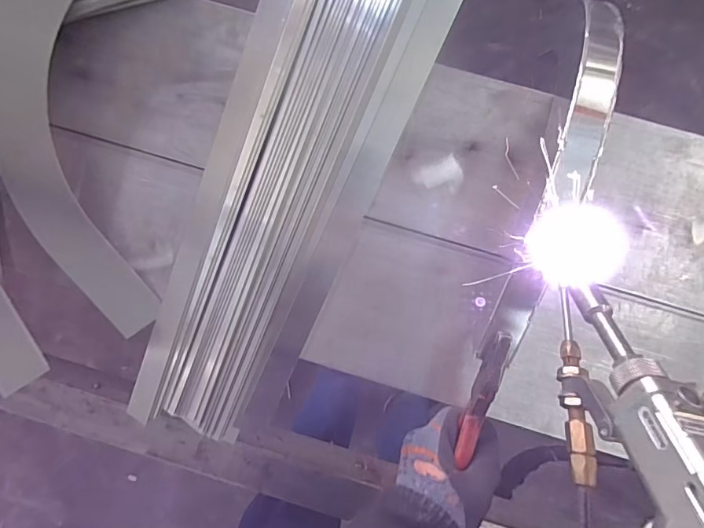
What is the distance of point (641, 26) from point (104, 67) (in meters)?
1.080

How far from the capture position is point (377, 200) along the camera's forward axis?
1.331ft

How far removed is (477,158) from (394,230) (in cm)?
10.0

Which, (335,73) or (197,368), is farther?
(197,368)

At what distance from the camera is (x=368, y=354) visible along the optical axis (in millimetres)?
437

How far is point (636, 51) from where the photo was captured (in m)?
0.929

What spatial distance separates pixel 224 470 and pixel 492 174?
0.500 metres

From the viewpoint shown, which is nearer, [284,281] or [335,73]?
[335,73]

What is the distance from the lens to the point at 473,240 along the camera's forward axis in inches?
15.77

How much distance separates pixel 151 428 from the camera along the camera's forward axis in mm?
598

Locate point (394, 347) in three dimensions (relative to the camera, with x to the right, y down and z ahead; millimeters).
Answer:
(41, 79, 434)

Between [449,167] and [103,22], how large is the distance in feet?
1.162

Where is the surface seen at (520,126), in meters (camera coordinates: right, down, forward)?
(0.147, -0.121, 0.373)

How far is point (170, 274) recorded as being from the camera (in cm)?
43.5

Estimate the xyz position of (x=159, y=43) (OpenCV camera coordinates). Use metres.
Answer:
(-0.181, -0.208, 0.400)

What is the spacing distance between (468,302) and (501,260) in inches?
1.96

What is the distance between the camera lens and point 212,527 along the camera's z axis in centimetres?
123.9

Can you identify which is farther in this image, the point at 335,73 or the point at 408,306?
the point at 408,306

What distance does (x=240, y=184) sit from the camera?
405 mm

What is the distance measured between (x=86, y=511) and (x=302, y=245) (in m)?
1.274

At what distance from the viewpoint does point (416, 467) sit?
1.326ft
